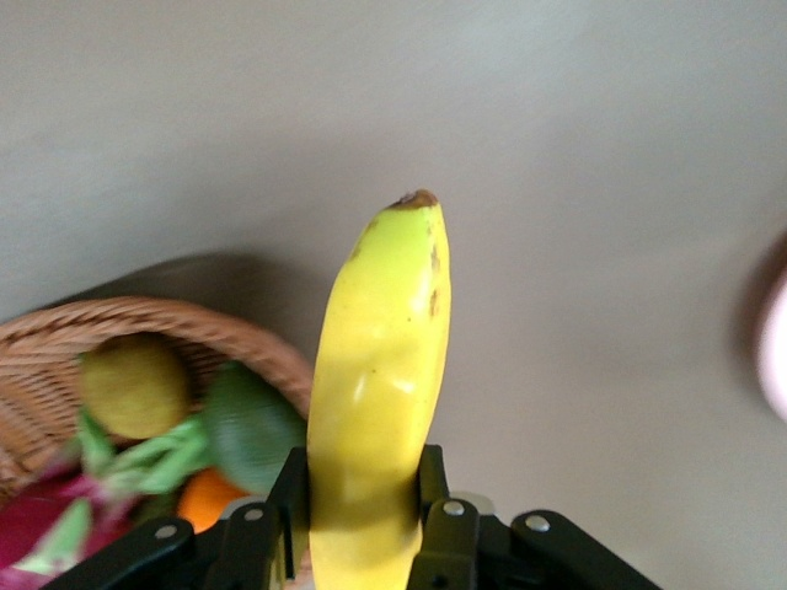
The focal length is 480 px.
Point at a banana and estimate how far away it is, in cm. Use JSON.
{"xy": [384, 341], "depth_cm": 12.1}
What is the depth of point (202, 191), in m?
0.290
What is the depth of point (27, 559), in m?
0.268
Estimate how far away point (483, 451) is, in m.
0.373
